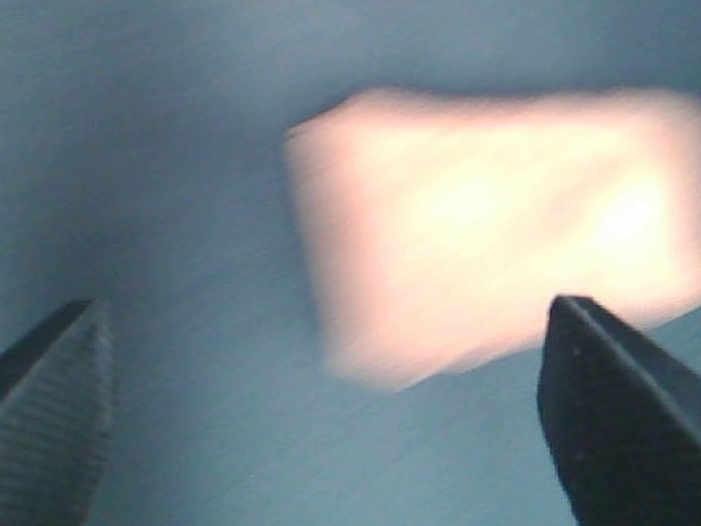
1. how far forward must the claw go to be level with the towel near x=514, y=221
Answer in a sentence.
In the gripper's forward direction, the gap from the tips to the towel near x=514, y=221 measures 223 mm.
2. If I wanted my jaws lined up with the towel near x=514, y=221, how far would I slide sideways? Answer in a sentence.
The left-right offset of the towel near x=514, y=221 with respect to the end effector is 89 mm to the right.
